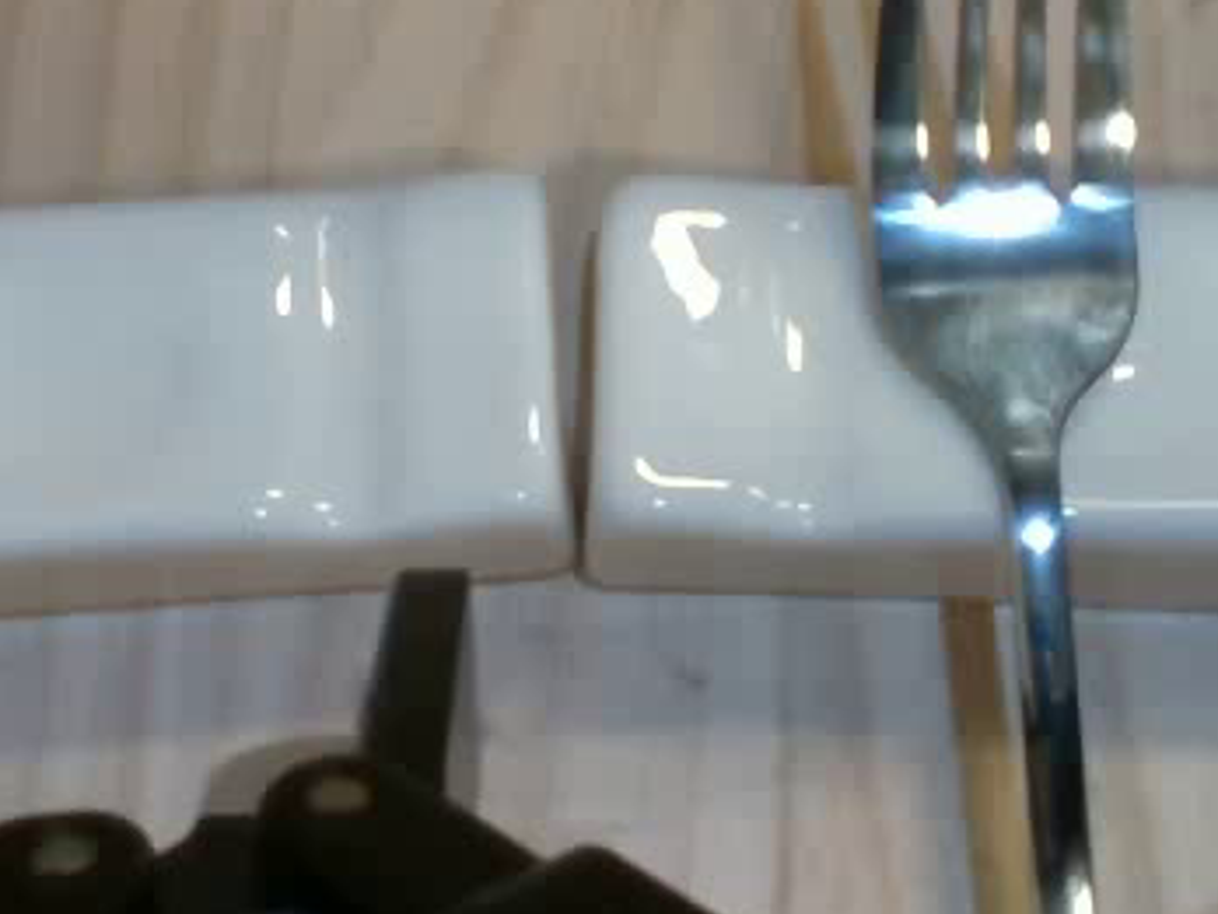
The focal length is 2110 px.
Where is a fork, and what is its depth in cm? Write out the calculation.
Pixel: (1013, 264)
Opposite edges: (894, 348), (1121, 348)
Size in the image = 1121 - 894 = 227 px
True size: about 2.3 cm
Distance = focal length * true size / size in the image = 2110 * 2.3 / 227 = 21.4 cm
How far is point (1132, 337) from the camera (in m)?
0.218
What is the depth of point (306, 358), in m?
0.225
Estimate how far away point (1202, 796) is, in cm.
22.4
